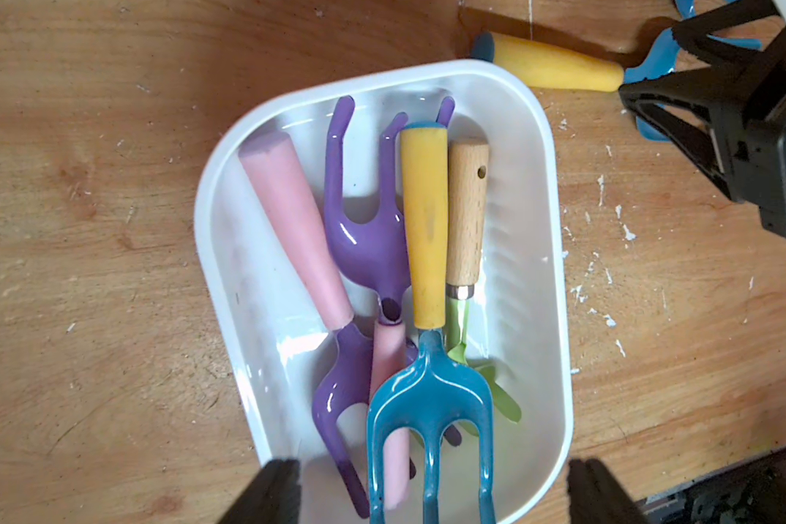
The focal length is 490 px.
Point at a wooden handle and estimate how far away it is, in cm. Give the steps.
Position in the image: (465, 151)
Opposite edges: (466, 286), (469, 141)
Size in the image = √((469 - 466)² + (286 - 141)²) = 145 px
Real size ≈ 7.8 cm
Depth = focal length × real size / size in the image = 490 × 7.8 / 145 = 26.4 cm
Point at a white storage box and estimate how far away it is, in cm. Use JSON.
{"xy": [270, 322], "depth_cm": 26.8}
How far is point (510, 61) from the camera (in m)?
0.269
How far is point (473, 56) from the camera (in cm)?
27.6
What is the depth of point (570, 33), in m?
0.306
